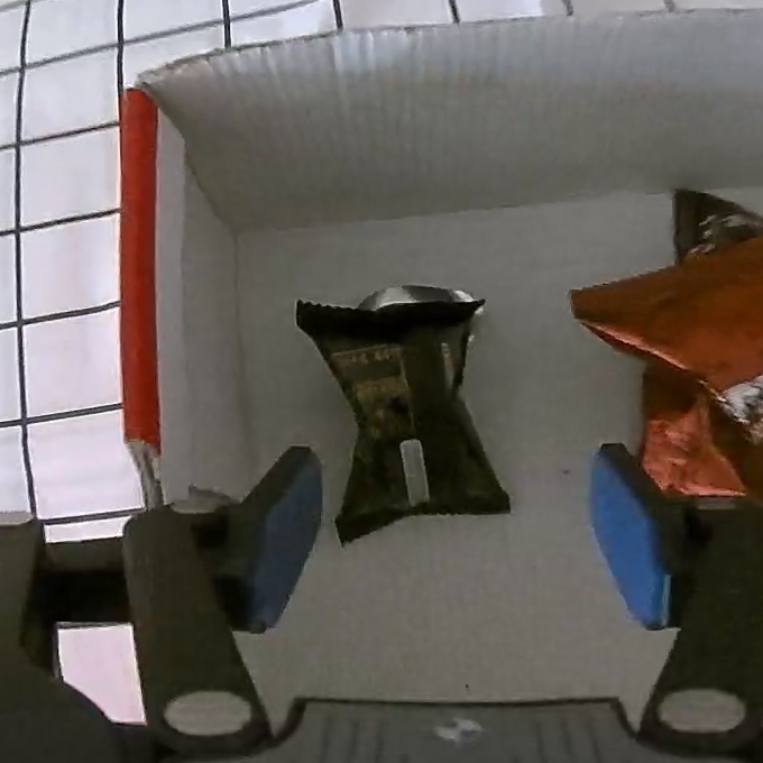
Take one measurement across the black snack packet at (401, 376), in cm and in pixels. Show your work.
Actual size: about 7.0 cm
Edge pixels: (386, 295), (427, 513)
Size in the image = sqrt((427 - 386)^2 + (513 - 295)^2) = 222 px
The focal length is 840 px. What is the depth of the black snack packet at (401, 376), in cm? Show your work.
Depth = focal length * actual size / size in the image = 840 * 7.0 / 222 = 26.5 cm
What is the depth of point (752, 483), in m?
0.232
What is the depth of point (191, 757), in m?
0.054
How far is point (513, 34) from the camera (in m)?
0.205
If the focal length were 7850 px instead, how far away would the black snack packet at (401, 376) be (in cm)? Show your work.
Depth = focal length * actual size / size in the image = 7850 * 7.0 / 222 = 247.5 cm
